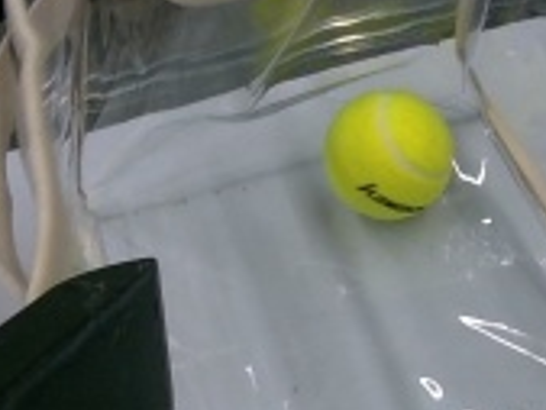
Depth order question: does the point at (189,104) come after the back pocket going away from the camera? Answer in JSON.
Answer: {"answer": null}
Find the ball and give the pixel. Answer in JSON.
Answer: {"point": [389, 156]}
